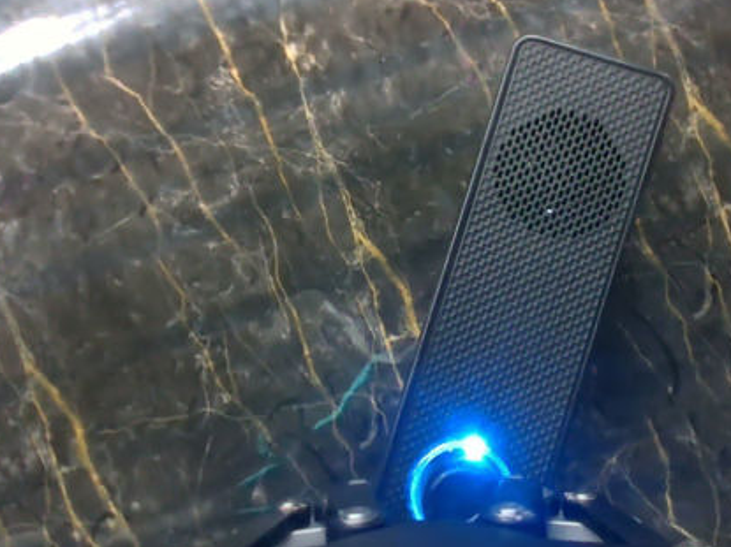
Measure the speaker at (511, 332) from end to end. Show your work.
Actual size ≈ 15.1 cm
Edge pixels: (464, 484), (597, 55)
Size in the image = √((597 - 464)² + (484 - 55)²) = 449 px
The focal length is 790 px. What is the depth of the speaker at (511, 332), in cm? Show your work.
Distance = focal length · actual size / size in the image = 790 · 15.1 / 449 = 26.6 cm
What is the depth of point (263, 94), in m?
0.327
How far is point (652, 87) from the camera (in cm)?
27.5
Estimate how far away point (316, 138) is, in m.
0.326
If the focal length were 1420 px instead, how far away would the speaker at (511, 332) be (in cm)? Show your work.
Distance = focal length · actual size / size in the image = 1420 · 15.1 / 449 = 47.8 cm
